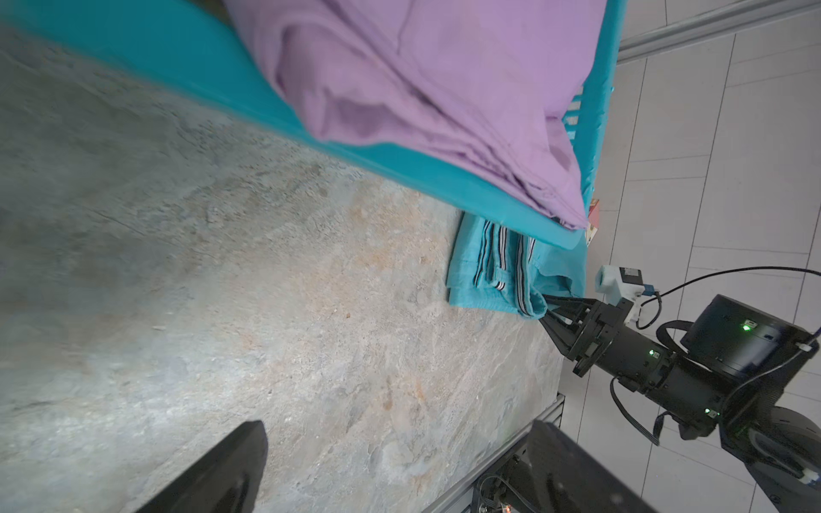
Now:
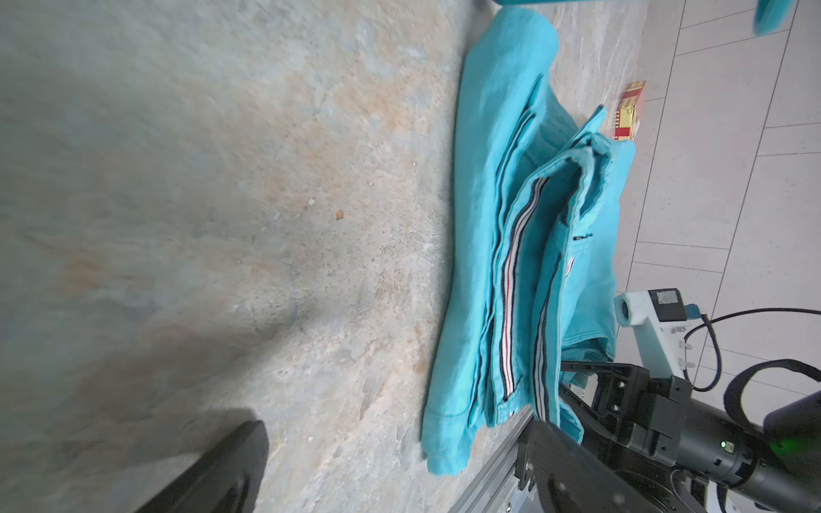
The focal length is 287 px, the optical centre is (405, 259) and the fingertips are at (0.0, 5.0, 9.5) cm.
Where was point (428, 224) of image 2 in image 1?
[400, 317]
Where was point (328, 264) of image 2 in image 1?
[339, 341]
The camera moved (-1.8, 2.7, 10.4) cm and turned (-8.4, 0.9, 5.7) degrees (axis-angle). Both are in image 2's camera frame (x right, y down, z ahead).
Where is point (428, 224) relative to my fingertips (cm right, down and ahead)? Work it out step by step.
Same point in image 1: (400, 317)
Lens distortion: small, but non-square pixels can throw off triangulation
Depth ≈ 14.4 cm
Right of the camera = (x − centre x) × depth ÷ focal length = (428 − 405) × 14.4 ÷ 287 = 1.2 cm
Down from the camera = (y − centre y) × depth ÷ focal length = (224 − 259) × 14.4 ÷ 287 = -1.8 cm
From the fingertips = (right, down, depth) − fingertips = (1.2, -1.8, 14.4) − (0.0, 5.0, 9.5) = (1.2, -6.8, 4.9) cm
Would closing now pinch that exact spot? no
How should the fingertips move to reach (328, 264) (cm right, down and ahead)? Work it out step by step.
Same point in image 1: (339, 341)
Lens distortion: small, but non-square pixels can throw off triangulation
Depth ≈ 10.7 cm
Right of the camera = (x − centre x) × depth ÷ focal length = (328 − 405) × 10.7 ÷ 287 = -2.9 cm
Down from the camera = (y − centre y) × depth ÷ focal length = (264 − 259) × 10.7 ÷ 287 = 0.2 cm
From the fingertips = (right, down, depth) − fingertips = (-2.9, 0.2, 10.7) − (0.0, 5.0, 9.5) = (-2.9, -4.8, 1.2) cm
Would closing now pinch that exact spot? no
